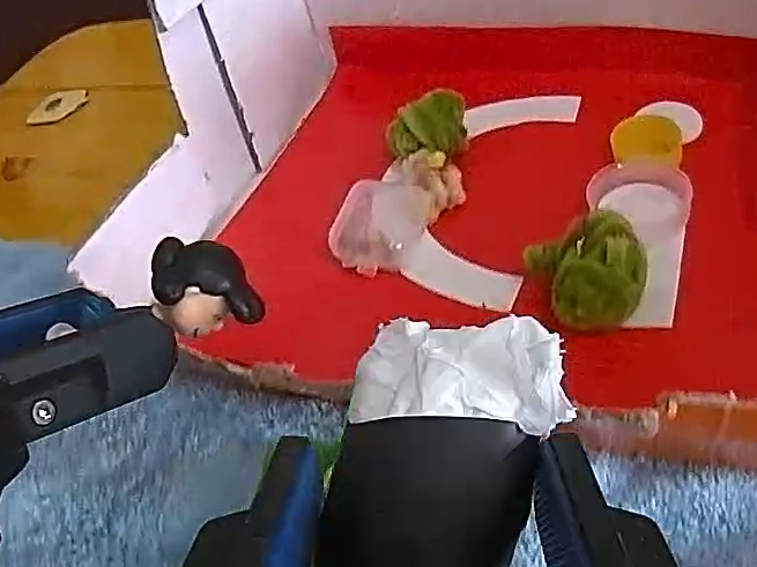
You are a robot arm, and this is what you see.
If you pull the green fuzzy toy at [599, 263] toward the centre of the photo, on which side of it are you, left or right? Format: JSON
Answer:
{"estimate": "left"}
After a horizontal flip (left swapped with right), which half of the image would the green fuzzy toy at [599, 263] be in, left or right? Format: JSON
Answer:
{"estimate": "left"}
